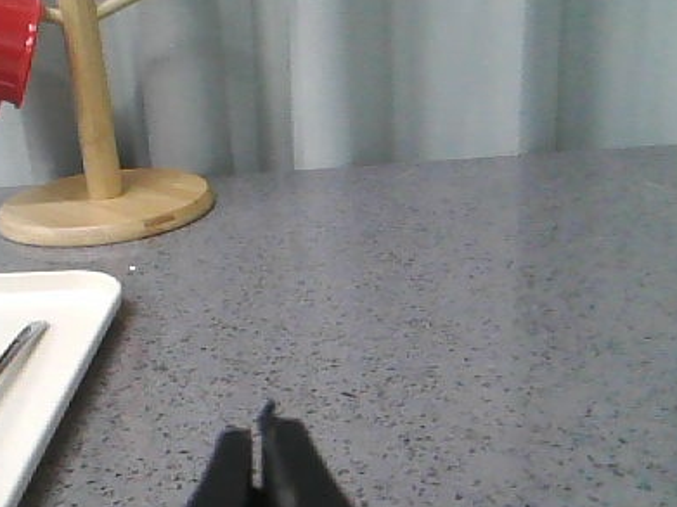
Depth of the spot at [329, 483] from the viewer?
That's 9.5 cm.
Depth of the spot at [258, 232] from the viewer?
That's 53.3 cm.
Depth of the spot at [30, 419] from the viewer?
That's 33.0 cm.
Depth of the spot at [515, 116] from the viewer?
That's 66.8 cm.
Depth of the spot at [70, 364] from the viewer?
That's 35.6 cm.
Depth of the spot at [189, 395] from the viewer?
That's 34.7 cm.
